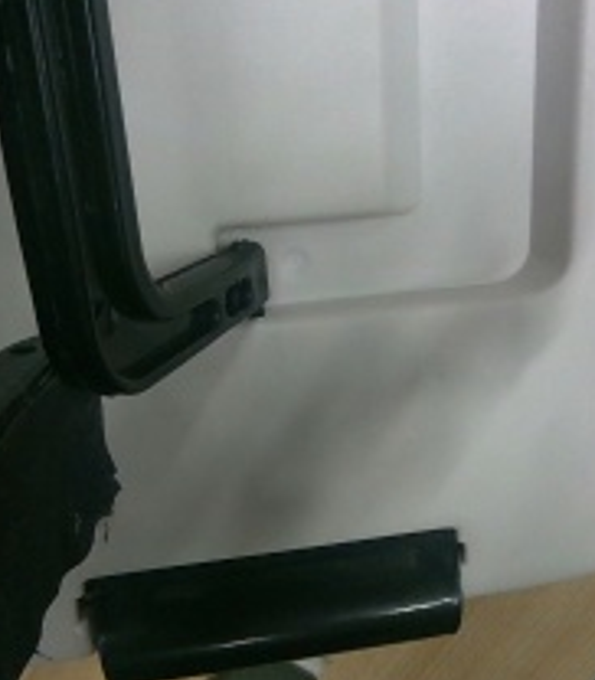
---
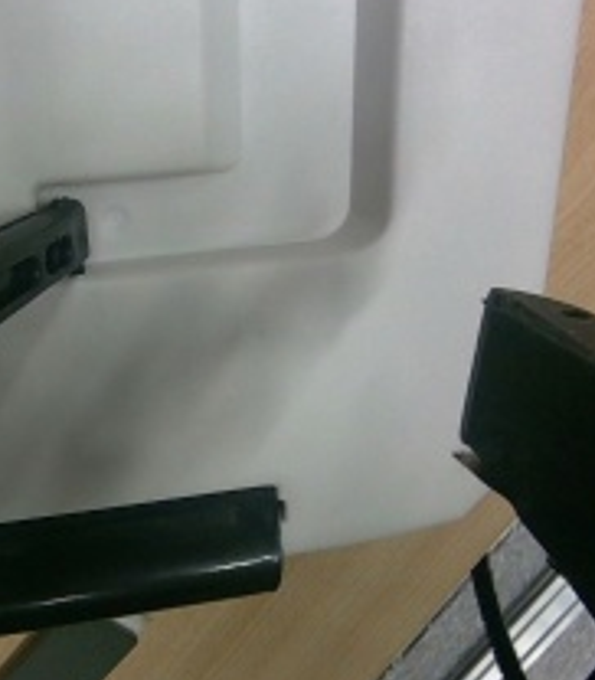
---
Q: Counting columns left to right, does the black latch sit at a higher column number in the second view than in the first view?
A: No.
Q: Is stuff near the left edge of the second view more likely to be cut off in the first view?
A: No.
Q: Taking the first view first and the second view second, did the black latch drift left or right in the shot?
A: Left.
